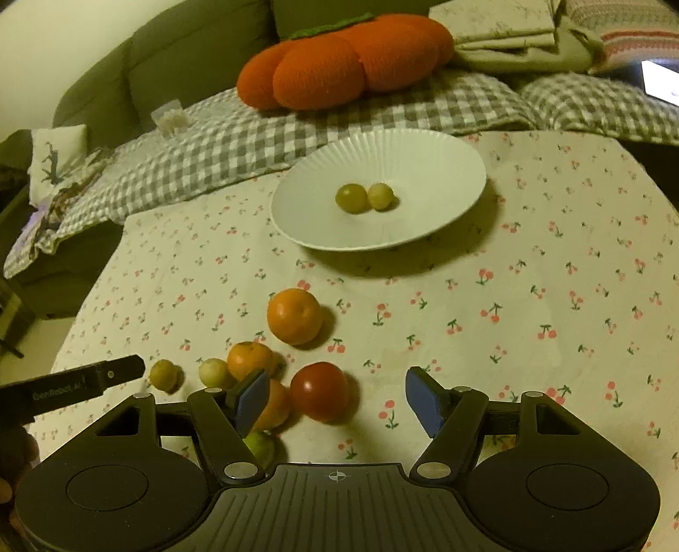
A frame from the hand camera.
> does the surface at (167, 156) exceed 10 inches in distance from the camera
Yes.
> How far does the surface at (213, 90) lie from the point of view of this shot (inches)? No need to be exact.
33 inches.
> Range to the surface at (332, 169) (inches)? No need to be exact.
14 inches.
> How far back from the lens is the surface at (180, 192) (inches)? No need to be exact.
19 inches.
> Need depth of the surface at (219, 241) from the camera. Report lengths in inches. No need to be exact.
15 inches.
